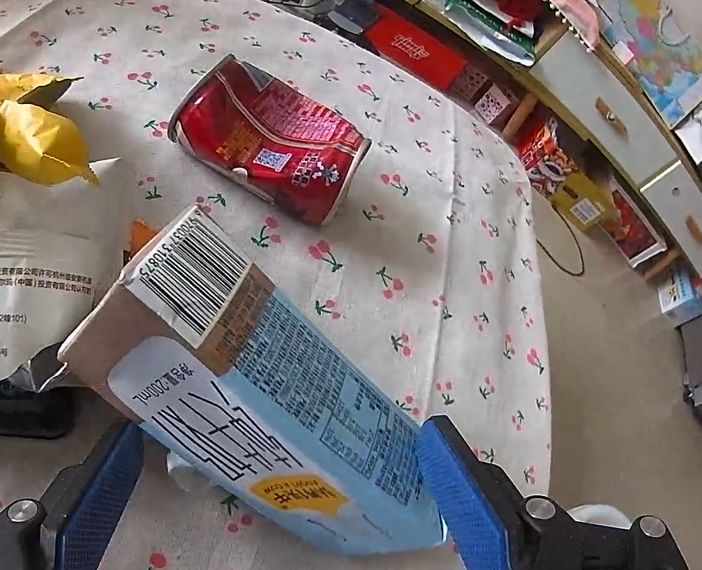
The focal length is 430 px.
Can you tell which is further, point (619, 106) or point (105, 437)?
point (619, 106)

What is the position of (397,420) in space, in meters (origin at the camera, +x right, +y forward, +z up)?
(0.014, 0.118, -0.038)

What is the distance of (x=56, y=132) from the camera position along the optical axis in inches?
3.46

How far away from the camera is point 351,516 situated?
10.9cm

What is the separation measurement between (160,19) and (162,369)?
0.26 metres

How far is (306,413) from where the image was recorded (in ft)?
0.31

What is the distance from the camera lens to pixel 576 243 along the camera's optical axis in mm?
1070

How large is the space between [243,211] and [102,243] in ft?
0.27

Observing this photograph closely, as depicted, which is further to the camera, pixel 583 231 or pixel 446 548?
pixel 583 231

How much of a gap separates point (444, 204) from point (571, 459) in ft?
2.31

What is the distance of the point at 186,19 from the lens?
0.24 meters

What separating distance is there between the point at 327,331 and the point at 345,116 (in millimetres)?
148

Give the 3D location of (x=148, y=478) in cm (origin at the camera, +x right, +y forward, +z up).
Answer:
(-6.8, 12.5, -6.7)

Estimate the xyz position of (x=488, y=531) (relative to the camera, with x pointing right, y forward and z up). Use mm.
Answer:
(29, 72, -47)

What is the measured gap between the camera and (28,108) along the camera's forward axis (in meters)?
0.09

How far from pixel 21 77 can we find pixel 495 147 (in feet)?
1.15

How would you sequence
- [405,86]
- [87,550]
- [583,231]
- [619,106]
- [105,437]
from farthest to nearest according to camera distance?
[583,231]
[619,106]
[405,86]
[105,437]
[87,550]

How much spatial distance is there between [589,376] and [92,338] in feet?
3.25

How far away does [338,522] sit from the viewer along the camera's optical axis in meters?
0.11

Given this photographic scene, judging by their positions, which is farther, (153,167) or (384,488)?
(153,167)

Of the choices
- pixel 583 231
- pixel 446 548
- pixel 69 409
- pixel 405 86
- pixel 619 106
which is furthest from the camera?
pixel 583 231

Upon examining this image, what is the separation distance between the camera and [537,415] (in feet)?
0.79

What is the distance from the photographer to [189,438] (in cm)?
9.9
